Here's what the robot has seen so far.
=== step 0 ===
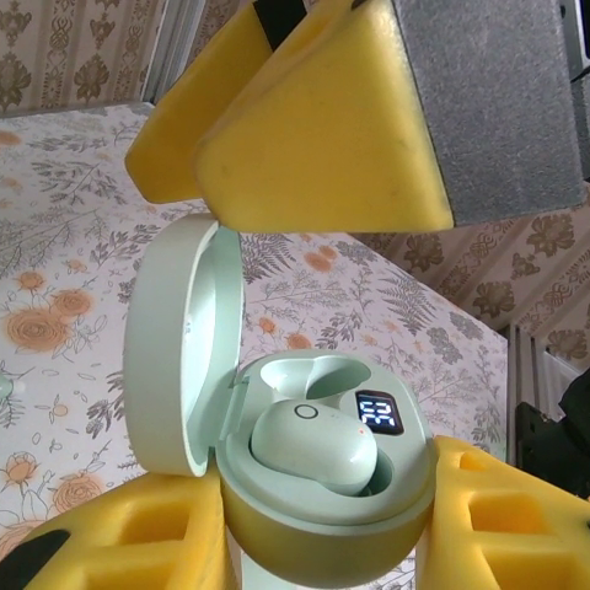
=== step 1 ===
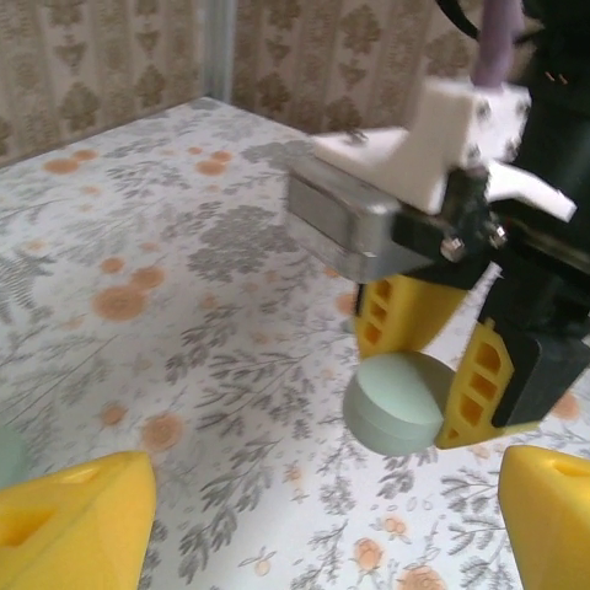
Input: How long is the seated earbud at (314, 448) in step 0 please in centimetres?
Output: 2.0 centimeters
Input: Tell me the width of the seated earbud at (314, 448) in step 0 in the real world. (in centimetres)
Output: 1.2 centimeters
